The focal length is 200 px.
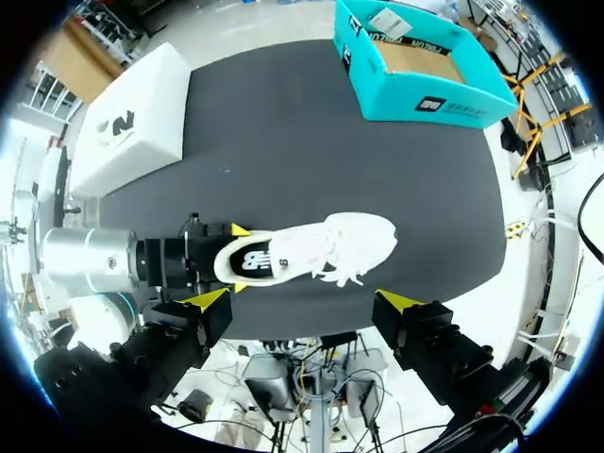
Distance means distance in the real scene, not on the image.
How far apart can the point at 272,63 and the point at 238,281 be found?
0.486 m

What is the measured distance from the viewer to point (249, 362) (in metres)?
0.920

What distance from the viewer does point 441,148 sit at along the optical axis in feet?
1.153

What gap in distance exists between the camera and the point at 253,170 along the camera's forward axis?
367 millimetres

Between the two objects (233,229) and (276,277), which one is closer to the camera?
(276,277)

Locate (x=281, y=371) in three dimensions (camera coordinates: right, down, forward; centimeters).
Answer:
(-11.5, 78.5, 83.8)

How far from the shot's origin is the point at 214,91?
14.91 inches

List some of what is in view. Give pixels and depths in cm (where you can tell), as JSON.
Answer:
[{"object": "shoe", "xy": [316, 247], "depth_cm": 26.3}, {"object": "teal shoebox", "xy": [420, 66]}]

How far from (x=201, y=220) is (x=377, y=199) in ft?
1.142

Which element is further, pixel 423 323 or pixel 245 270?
pixel 245 270

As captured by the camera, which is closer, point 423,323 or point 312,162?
point 423,323

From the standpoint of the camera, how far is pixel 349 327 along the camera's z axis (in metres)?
0.351

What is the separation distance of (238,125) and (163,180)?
216mm

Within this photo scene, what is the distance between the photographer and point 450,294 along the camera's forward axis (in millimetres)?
343

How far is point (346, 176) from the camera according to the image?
360mm

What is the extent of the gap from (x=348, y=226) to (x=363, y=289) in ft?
0.484

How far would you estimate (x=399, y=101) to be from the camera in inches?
11.01

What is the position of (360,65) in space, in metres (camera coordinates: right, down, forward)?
(0.107, -0.293, 0.277)
